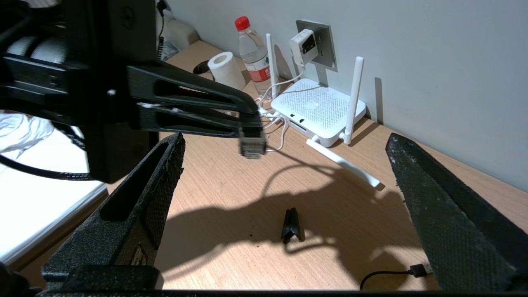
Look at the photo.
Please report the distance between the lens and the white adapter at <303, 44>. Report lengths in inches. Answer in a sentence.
The estimated depth of the white adapter at <303, 44> from the camera is 20.7 inches.
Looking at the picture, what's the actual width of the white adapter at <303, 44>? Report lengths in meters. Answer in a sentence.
The white adapter at <303, 44> is approximately 0.051 meters in width.
